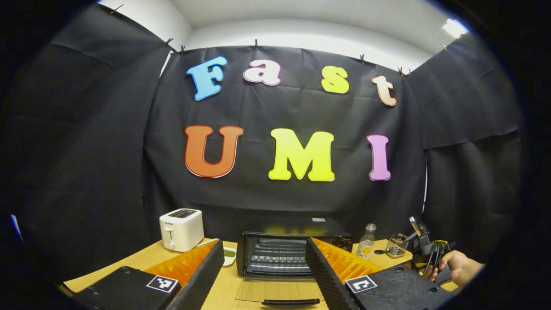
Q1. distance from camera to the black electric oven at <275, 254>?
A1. 20.5 inches

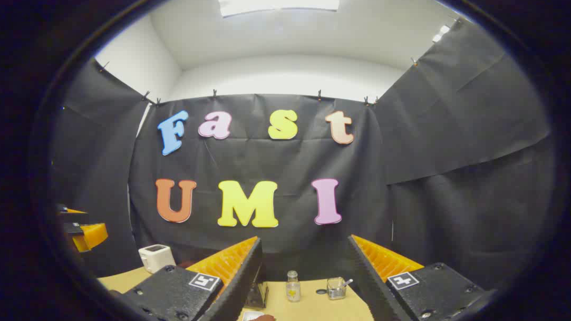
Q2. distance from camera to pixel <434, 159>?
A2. 23.0 inches

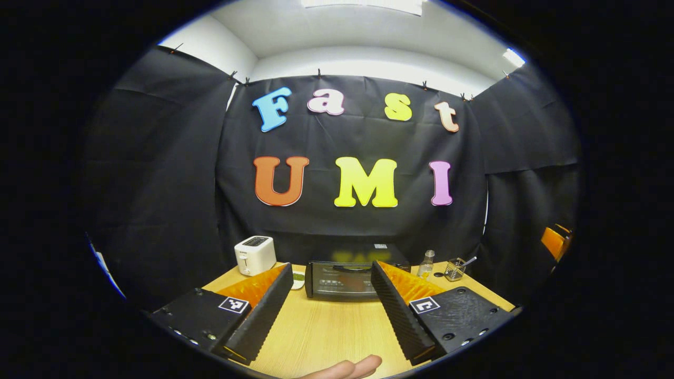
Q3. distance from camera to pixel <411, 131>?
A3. 34.0 inches

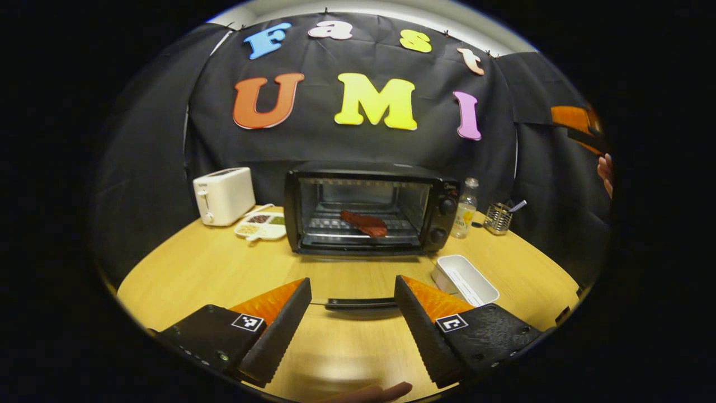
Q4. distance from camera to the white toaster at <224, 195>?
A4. 15.1 inches

